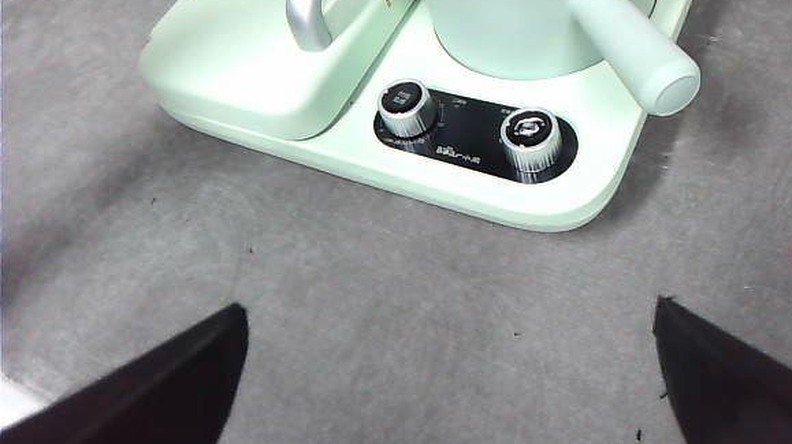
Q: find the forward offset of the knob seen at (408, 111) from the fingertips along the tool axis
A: 26.6 centimetres
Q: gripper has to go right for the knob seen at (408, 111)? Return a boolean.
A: false
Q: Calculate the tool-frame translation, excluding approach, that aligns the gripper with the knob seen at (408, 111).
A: left by 2.6 centimetres and down by 2.9 centimetres
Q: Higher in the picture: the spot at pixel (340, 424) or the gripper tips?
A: the gripper tips
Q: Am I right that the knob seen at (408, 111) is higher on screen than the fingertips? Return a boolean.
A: true
